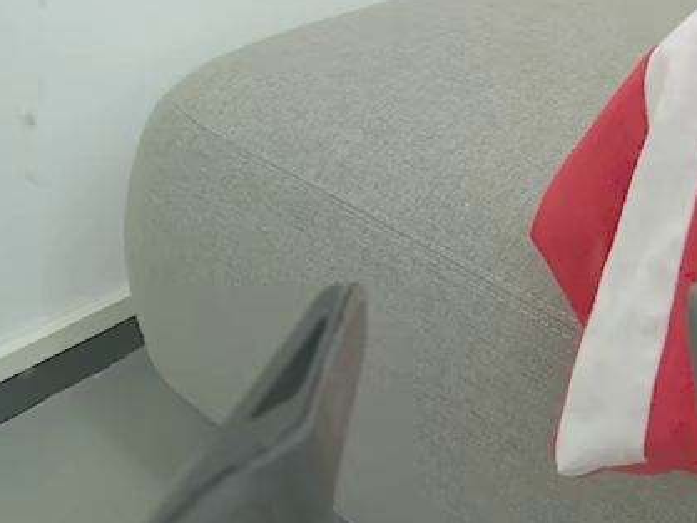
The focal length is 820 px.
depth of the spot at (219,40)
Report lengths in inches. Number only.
29.4
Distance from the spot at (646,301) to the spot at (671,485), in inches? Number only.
5.8
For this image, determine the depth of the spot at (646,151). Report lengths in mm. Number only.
240
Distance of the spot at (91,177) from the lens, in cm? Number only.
71.9
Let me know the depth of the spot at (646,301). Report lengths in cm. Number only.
23.8
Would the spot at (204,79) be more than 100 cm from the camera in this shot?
No
